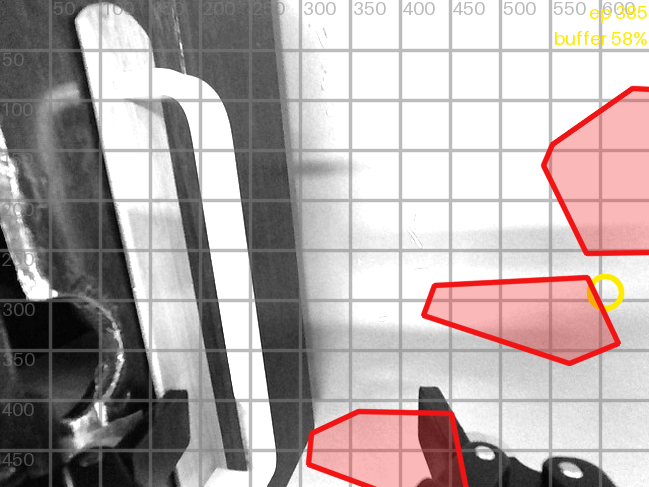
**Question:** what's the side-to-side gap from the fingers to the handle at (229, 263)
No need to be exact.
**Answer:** left by 2 centimetres

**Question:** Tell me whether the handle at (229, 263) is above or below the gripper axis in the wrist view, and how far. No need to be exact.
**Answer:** up by 6 centimetres

